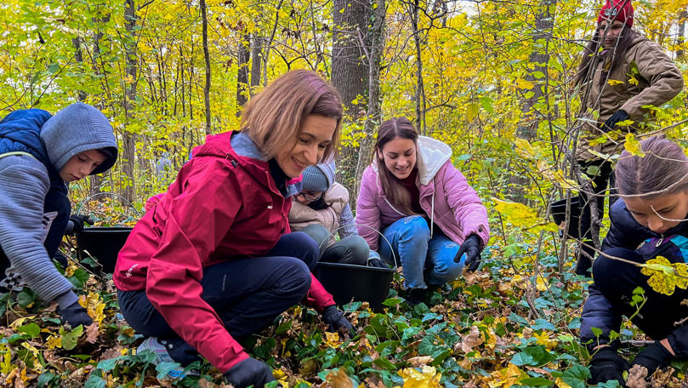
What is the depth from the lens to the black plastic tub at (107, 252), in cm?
260.0
